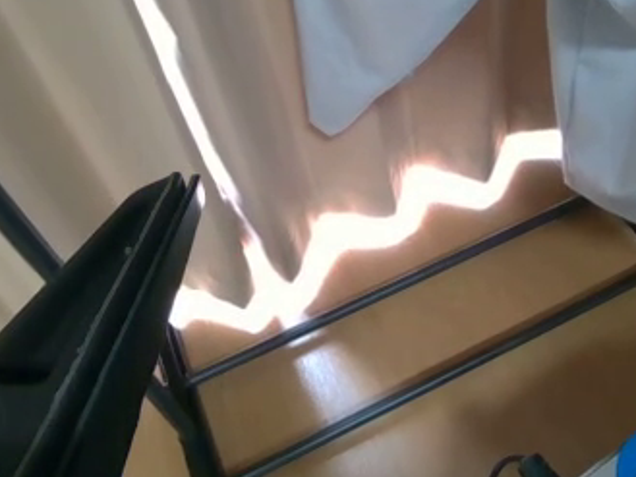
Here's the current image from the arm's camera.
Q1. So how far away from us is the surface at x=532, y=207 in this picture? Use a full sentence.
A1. The z-distance from the camera to the surface at x=532, y=207 is 1035 millimetres.

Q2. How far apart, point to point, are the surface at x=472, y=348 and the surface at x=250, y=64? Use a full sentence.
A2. Taking depth into account, the surface at x=472, y=348 and the surface at x=250, y=64 are 503 millimetres apart.

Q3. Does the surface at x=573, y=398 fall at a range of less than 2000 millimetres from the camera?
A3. Yes

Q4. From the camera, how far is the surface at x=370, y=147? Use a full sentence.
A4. Seen from the camera, the surface at x=370, y=147 lies at a depth of 911 millimetres.

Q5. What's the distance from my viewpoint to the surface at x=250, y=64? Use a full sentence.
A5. In camera coordinates, the surface at x=250, y=64 has a depth of 761 millimetres.

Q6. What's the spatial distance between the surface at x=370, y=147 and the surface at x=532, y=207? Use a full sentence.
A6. distance from the surface at x=370, y=147 to the surface at x=532, y=207 is roughly 320 millimetres

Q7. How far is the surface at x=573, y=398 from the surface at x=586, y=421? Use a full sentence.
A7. A string stretched from the surface at x=573, y=398 to the surface at x=586, y=421 would measure 35 millimetres.

